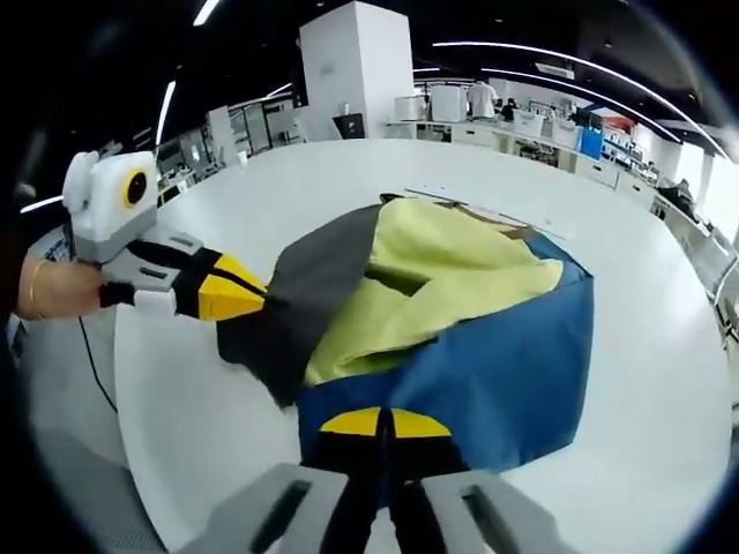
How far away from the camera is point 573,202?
1.247 ft

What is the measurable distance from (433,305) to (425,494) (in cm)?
12.9

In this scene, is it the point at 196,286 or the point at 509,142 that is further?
the point at 509,142

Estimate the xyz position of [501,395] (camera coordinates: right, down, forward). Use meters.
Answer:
(0.076, 0.063, 0.132)

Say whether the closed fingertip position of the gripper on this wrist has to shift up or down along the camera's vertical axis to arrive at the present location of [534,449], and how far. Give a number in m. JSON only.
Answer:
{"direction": "down", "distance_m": 0.041}

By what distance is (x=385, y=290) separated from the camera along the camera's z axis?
205 mm

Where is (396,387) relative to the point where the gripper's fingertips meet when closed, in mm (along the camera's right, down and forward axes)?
(-3, -4, 3)

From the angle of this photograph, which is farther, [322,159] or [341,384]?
[322,159]

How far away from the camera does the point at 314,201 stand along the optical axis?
16.30 inches

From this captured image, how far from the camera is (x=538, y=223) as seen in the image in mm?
307

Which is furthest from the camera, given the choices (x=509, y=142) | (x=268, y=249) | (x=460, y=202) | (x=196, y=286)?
(x=509, y=142)

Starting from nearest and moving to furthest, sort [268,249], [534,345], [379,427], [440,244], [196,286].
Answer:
[379,427]
[196,286]
[534,345]
[440,244]
[268,249]

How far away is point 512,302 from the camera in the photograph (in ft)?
0.558

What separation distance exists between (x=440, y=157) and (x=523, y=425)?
2.305ft

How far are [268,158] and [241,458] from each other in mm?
1337

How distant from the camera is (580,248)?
0.255 m

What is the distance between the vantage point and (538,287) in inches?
7.04

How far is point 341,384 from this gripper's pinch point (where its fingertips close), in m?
0.037

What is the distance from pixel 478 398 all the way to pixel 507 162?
745 mm

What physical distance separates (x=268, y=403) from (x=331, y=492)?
0.124m

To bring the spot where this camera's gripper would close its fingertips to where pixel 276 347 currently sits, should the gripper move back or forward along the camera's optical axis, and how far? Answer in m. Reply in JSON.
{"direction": "forward", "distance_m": 0.029}

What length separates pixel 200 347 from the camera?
0.186 meters

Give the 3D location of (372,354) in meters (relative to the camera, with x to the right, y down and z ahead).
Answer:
(-0.006, 0.038, 0.153)

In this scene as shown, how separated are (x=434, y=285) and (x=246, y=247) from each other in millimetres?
282

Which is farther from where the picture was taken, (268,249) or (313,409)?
(268,249)

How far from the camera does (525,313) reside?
16.3 cm

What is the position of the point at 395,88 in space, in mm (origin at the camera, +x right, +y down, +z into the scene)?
(164, -2448, 2095)
